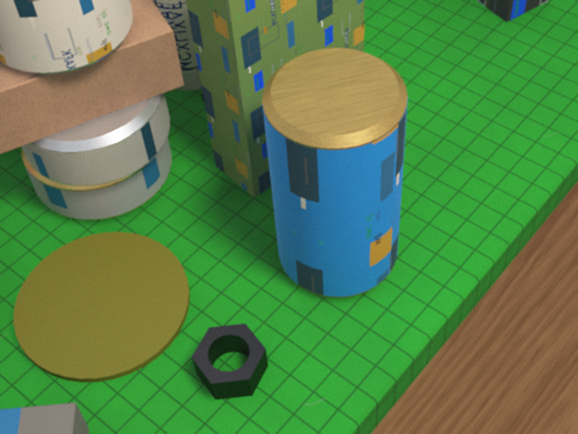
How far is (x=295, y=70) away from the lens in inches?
15.80

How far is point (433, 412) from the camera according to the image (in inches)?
46.87

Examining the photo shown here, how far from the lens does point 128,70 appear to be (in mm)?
452

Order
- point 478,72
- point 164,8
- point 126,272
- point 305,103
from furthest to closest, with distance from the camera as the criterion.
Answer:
point 478,72, point 164,8, point 126,272, point 305,103

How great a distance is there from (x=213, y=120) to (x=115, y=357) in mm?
144

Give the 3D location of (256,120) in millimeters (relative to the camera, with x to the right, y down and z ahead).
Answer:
(-17, -52, 473)

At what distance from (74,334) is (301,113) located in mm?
176

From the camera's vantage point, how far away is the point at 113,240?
496 mm

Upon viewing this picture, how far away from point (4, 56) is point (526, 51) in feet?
1.12

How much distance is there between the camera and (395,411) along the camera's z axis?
1.20 metres

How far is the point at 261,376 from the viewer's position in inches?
17.19

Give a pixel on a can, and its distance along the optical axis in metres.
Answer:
[336, 168], 0.384 metres

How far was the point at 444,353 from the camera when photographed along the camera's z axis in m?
1.25

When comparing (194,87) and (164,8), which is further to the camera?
(194,87)

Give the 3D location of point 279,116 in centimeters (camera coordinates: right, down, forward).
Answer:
(-0.4, -4.5, 38.3)

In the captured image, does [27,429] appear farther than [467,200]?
No

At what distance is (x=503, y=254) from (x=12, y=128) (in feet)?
0.90

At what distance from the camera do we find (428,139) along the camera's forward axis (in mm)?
537
